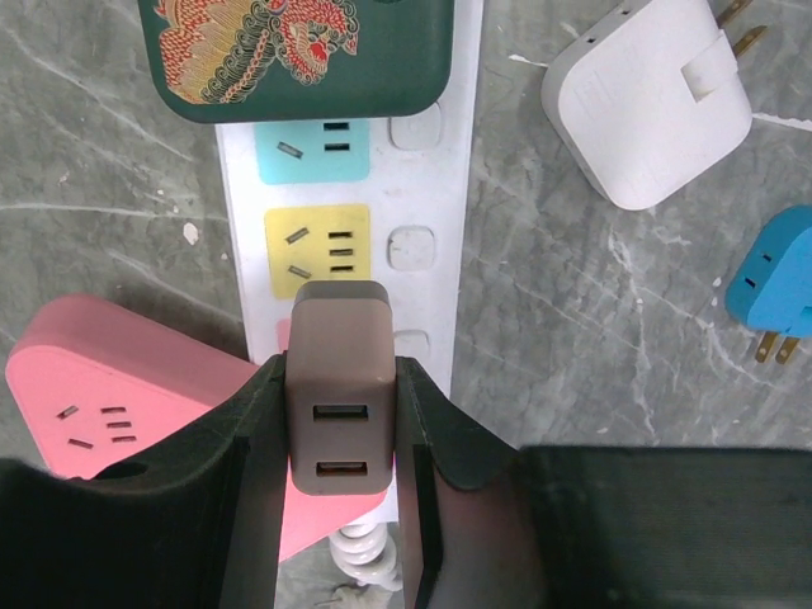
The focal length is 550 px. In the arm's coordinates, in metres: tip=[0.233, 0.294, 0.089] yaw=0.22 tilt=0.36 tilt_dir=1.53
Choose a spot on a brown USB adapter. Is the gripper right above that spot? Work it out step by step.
Brown USB adapter: pixel (340, 354)
Going straight down, the gripper lands at: (346, 370)
Offset right in the image ≈ -0.002 m
Offset up in the image ≈ 0.016 m
Image right, in the arm's axes = (cos(yaw), sin(yaw)) = (cos(0.22), sin(0.22)) = (0.976, 0.218)
Image up, in the arm's axes = (-sin(yaw), cos(yaw)) = (-0.218, 0.976)
Move = offset right · image right + offset up · image up = -0.002 · (0.976, 0.218) + 0.016 · (-0.218, 0.976) = (-0.005, 0.015) m
Goal = tip + move = (0.233, 0.294) + (-0.005, 0.015) = (0.228, 0.309) m
Distance to move = √((-0.005)² + 0.015²) = 0.016 m
Lined up (within 0.02 m)? 0.016 < 0.02, so yes
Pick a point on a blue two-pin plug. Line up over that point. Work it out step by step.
Blue two-pin plug: pixel (811, 288)
Going straight down, the gripper lands at: (346, 370)
Offset right in the image ≈ 0.201 m
Offset up in the image ≈ -0.020 m, after correcting for the viewing angle (in raw pixels, the point is above the landing spot)
Image right, in the arm's axes = (cos(yaw), sin(yaw)) = (cos(0.22), sin(0.22)) = (0.976, 0.218)
Image up, in the arm's axes = (-sin(yaw), cos(yaw)) = (-0.218, 0.976)
Move = offset right · image right + offset up · image up = 0.201 · (0.976, 0.218) + (-0.020) · (-0.218, 0.976) = (0.201, 0.024) m
Goal = tip + move = (0.233, 0.294) + (0.201, 0.024) = (0.434, 0.318) m
Distance to move = √(0.201² + 0.024²) = 0.202 m
Lined up to begin with (within 0.02 m)? 0.202 ≥ 0.02, so no
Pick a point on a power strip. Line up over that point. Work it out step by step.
Power strip: pixel (411, 190)
Going straight down, the gripper lands at: (346, 370)
Offset right in the image ≈ 0.025 m
Offset up in the image ≈ 0.033 m
Image right, in the arm's axes = (cos(yaw), sin(yaw)) = (cos(0.22), sin(0.22)) = (0.976, 0.218)
Image up, in the arm's axes = (-sin(yaw), cos(yaw)) = (-0.218, 0.976)
Move = offset right · image right + offset up · image up = 0.025 · (0.976, 0.218) + 0.033 · (-0.218, 0.976) = (0.017, 0.038) m
Goal = tip + move = (0.233, 0.294) + (0.017, 0.038) = (0.250, 0.332) m
Distance to move = √(0.017² + 0.038²) = 0.042 m
Lined up to begin with (within 0.02 m)? 0.042 ≥ 0.02, so no
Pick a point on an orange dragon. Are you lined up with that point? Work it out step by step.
Orange dragon: pixel (225, 37)
Going straight down, the gripper lands at: (346, 370)
Offset right in the image ≈ -0.019 m
Offset up in the image ≈ 0.083 m
Image right, in the arm's axes = (cos(yaw), sin(yaw)) = (cos(0.22), sin(0.22)) = (0.976, 0.218)
Image up, in the arm's axes = (-sin(yaw), cos(yaw)) = (-0.218, 0.976)
Move = offset right · image right + offset up · image up = -0.019 · (0.976, 0.218) + 0.083 · (-0.218, 0.976) = (-0.037, 0.077) m
Goal = tip + move = (0.233, 0.294) + (-0.037, 0.077) = (0.196, 0.371) m
Distance to move = √((-0.037)² + 0.077²) = 0.085 m
Lined up (within 0.02 m)? 0.085 ≥ 0.02, so no
